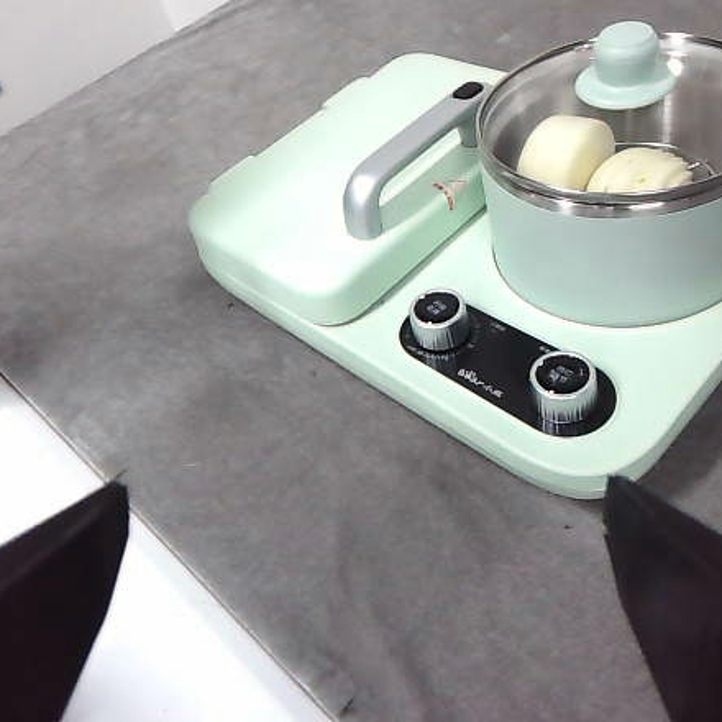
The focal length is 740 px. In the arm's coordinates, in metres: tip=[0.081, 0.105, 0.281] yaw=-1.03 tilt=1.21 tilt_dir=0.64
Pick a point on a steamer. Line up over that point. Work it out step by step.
Steamer: at (632, 205)
Going straight down, the gripper lands: below the image
Error right in the image ≈ 0.099 m
Error up in the image ≈ 0.227 m
Image right, in the arm's axes = (cos(yaw), sin(yaw)) = (cos(-1.03), sin(-1.03)) = (0.515, -0.857)
Image up, in the arm's axes = (-sin(yaw), cos(yaw)) = (0.857, 0.515)
Move = error right × image right + error up × image up = 0.099 × (0.515, -0.857) + 0.227 × (0.857, 0.515) = (0.246, 0.032) m
Target = tip + move = (0.081, 0.105) + (0.246, 0.032) = (0.327, 0.137) m
Length of the move = √(0.246² + 0.032²) = 0.248 m
Already lined up (within 0.02 m)? 0.248 ≥ 0.02, so no
